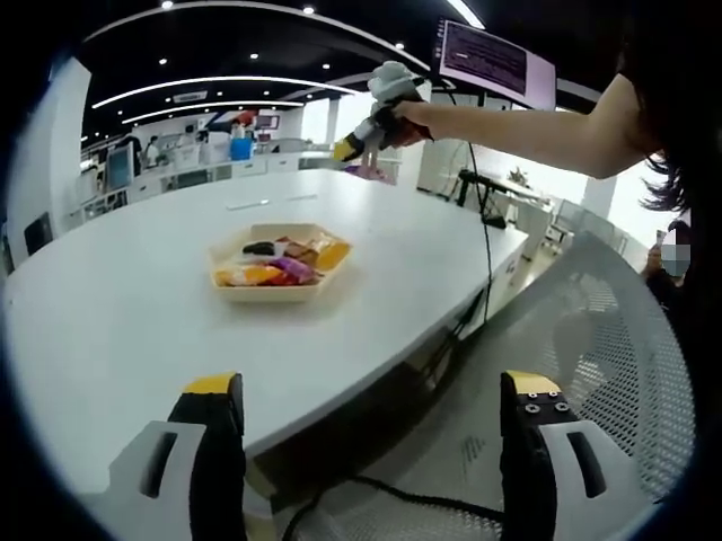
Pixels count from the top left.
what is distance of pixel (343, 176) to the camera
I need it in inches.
About 45.0 inches from the camera.
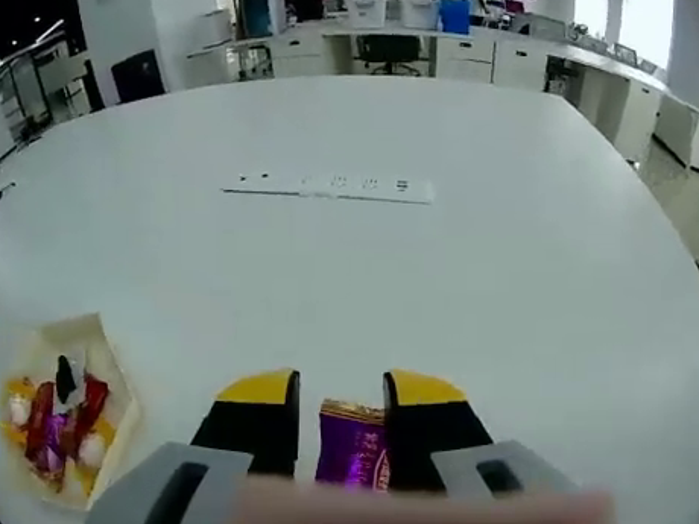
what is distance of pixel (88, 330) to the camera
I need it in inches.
About 9.5 inches from the camera.
